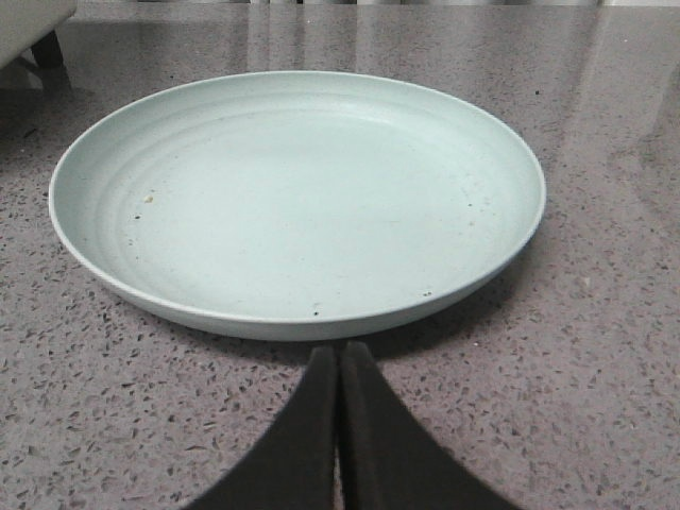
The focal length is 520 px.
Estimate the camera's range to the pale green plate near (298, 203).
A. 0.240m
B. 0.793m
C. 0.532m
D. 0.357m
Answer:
A
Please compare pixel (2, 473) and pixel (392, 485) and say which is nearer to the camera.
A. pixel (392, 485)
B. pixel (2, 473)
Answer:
A
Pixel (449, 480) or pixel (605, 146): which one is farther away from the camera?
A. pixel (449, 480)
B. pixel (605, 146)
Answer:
B
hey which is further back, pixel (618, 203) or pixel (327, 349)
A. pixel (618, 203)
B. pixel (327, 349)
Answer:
A
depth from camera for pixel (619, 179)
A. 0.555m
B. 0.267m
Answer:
B
